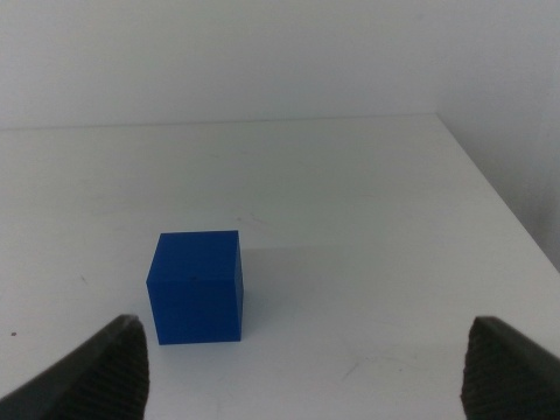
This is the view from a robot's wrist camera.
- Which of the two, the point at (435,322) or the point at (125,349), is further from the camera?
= point at (435,322)
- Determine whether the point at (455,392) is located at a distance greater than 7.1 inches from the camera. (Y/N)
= Y
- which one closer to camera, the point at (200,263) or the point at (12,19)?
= point at (200,263)
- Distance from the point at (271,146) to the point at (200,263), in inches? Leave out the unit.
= 11.1
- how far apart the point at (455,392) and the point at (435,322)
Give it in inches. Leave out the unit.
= 2.1
